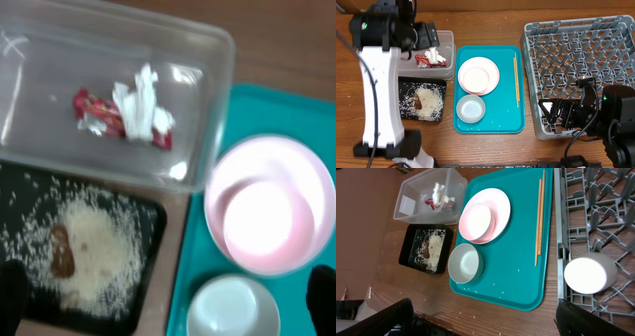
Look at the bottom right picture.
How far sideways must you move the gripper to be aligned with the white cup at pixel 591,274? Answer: 15.6 cm right
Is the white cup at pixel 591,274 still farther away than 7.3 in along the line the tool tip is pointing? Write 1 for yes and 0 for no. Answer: 0
